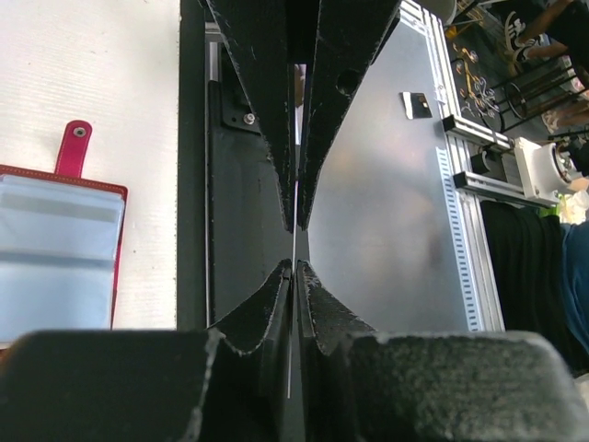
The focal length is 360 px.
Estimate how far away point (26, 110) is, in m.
0.322
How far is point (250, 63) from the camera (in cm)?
11.4
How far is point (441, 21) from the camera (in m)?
0.860
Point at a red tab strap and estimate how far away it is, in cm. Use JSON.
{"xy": [78, 131], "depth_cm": 32.3}
